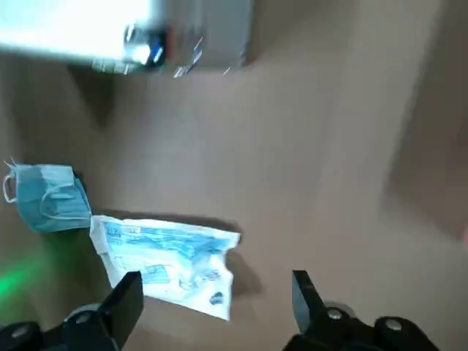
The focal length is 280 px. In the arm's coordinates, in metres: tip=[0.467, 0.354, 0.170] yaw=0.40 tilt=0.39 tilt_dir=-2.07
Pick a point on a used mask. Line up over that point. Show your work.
Used mask: pixel (51, 200)
Spot straight below the gripper: (276, 174)
Gap right in the picture ~ -0.318 m
Gap up in the picture ~ -0.066 m
Picture right, in the arm's axes = (cos(yaw), sin(yaw)) = (cos(0.40), sin(0.40)) = (0.921, 0.389)
Picture up, in the arm's axes = (-sin(yaw), cos(yaw)) = (-0.389, 0.921)
Move = gap right * picture right + gap up * picture up = -0.318 * (0.921, 0.389) + (-0.066) * (-0.389, 0.921) = (-0.267, -0.184) m
Goal = tip + move = (0.467, 0.354) + (-0.267, -0.184) = (0.200, 0.170) m
Distance to move = sqrt((-0.267)**2 + (-0.184)**2) = 0.324 m
Lined up before moving (within 0.02 m)? 0.324 >= 0.02, so no
